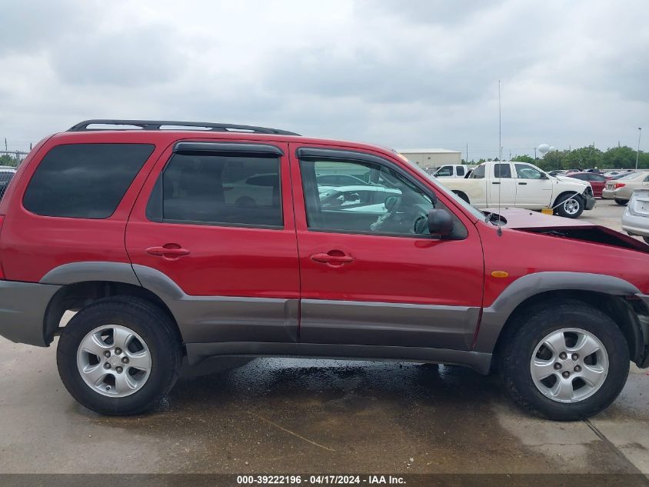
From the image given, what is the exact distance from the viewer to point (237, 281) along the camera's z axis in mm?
3590

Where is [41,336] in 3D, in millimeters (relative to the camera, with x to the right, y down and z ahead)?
(-1906, 626, 3716)

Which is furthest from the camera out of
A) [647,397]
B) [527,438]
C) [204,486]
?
[647,397]

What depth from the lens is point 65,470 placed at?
10.2 ft

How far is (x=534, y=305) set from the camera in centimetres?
368

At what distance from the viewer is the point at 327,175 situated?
150 inches

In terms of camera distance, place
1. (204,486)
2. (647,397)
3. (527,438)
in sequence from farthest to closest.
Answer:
1. (647,397)
2. (527,438)
3. (204,486)

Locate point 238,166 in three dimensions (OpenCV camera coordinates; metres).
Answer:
(-0.58, -0.52, 3.74)

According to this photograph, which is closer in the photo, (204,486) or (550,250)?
(204,486)

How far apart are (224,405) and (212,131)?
1939 millimetres

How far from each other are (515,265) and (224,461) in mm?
2145

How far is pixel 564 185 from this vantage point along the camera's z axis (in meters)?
16.5

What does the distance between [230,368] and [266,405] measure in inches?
33.4

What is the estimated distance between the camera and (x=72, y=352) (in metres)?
3.67

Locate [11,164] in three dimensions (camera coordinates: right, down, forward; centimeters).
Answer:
(-736, -186, 1297)

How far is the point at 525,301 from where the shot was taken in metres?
3.69

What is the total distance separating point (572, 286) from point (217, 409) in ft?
8.28

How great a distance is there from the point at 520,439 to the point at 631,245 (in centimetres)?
158

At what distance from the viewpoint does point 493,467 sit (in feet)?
10.3

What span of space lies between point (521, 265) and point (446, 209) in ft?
1.95

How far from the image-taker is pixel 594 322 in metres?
3.55

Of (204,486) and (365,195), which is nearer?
(204,486)
